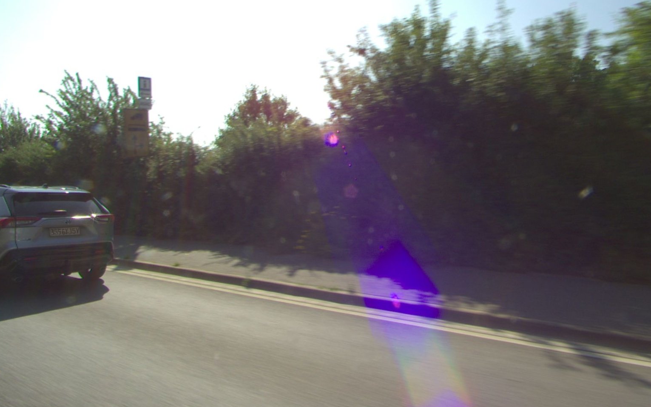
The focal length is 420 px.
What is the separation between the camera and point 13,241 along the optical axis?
5959mm

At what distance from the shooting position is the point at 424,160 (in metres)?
8.28

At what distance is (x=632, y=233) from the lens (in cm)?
633

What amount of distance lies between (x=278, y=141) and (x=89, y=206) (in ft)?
15.7

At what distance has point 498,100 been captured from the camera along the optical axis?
7.35m

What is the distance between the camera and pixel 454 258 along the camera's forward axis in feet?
25.0

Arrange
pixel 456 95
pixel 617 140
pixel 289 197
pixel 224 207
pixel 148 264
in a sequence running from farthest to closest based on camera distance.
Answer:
pixel 224 207 > pixel 289 197 > pixel 148 264 > pixel 456 95 > pixel 617 140

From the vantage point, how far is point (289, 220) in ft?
33.6

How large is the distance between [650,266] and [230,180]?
9.34 m

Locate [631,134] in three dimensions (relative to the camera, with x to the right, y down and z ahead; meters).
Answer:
(4.97, -1.07, 6.39)

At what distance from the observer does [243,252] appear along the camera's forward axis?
9.93m

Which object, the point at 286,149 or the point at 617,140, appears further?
the point at 286,149

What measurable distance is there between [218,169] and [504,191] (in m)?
7.68

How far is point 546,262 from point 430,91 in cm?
374

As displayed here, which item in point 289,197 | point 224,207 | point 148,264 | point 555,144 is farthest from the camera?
point 224,207

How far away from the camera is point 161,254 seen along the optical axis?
10.1 meters

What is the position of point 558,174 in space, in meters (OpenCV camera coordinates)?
(3.99, -0.48, 6.84)

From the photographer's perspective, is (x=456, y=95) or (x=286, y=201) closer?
(x=456, y=95)

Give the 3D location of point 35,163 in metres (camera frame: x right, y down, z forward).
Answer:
(-11.64, -1.57, 17.74)

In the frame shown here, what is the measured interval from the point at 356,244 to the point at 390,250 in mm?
781

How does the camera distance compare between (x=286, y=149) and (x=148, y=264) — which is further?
(x=286, y=149)

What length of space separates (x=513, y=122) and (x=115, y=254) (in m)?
6.95

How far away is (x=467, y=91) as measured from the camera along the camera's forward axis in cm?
774
